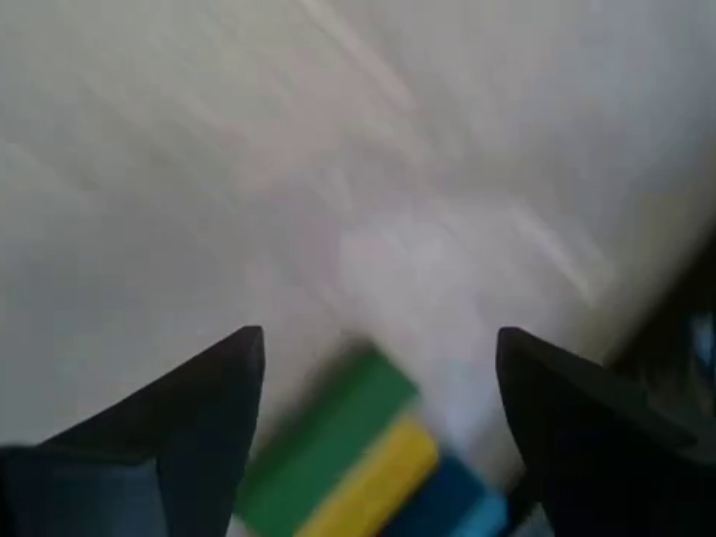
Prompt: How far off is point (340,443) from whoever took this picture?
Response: ~0.176 m

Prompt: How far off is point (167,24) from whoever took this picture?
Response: ~0.147 m

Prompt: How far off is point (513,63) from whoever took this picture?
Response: ~0.185 m

